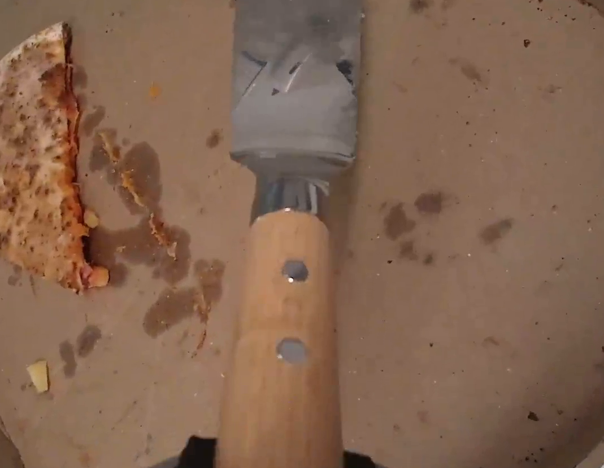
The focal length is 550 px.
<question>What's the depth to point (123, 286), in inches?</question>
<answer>~12.8 in</answer>
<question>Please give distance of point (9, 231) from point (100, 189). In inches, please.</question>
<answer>~3.2 in</answer>
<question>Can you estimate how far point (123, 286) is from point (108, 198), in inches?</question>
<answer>~2.3 in</answer>
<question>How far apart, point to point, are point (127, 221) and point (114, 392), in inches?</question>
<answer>~4.1 in</answer>
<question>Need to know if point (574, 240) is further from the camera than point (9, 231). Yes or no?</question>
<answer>no</answer>
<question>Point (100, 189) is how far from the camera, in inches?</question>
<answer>~13.7 in</answer>
